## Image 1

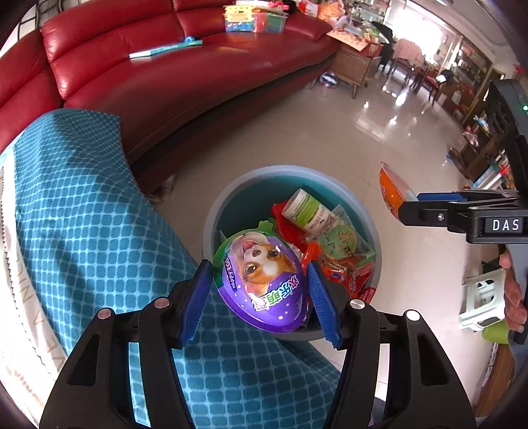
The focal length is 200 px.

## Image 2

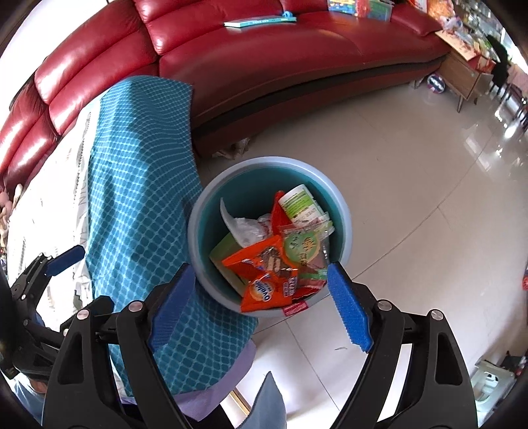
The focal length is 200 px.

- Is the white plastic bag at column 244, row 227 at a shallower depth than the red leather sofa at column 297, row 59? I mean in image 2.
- Yes
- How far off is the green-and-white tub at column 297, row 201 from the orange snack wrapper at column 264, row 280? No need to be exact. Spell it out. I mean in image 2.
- Thirteen centimetres
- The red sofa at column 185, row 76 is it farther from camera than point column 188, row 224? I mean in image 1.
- No
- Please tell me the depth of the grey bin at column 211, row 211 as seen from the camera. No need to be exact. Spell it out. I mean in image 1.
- Twenty-four centimetres
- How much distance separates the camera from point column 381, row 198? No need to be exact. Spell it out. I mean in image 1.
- Eighty-five centimetres
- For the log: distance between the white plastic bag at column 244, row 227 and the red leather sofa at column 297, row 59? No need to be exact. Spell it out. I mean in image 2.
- Fifty-seven centimetres
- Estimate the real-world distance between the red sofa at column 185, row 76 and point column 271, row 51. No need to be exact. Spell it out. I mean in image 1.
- Fifty centimetres
